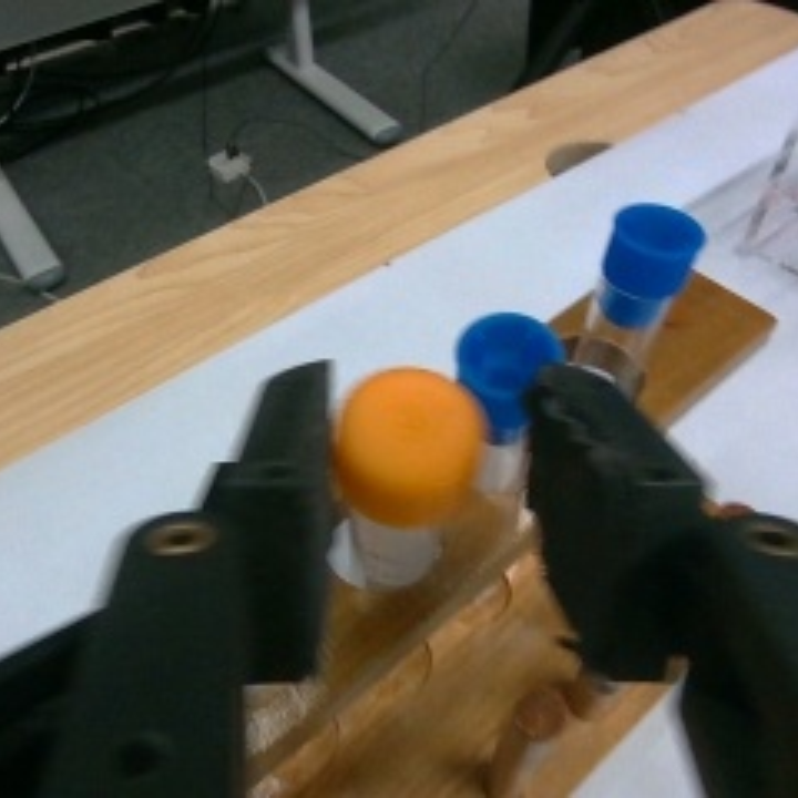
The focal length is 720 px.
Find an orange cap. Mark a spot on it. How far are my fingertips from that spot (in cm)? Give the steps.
Where the fingertips would meet: pixel (432, 441), depth ≈ 11.2 cm
Orange cap: pixel (410, 430), depth ≈ 9.3 cm
Forward = object depth - fingertip depth = 9.3 - 11.2 = -1.9 cm
Right of the fingertips ≈ -0.5 cm
Down from the fingertips ≈ -0.3 cm
Distance = √(forward² + right² + down²) = √((-1.9)² + (-0.5)² + (-0.3)²) = 2.0 cm
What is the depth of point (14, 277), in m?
1.283
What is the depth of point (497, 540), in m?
0.132
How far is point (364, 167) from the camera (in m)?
0.398
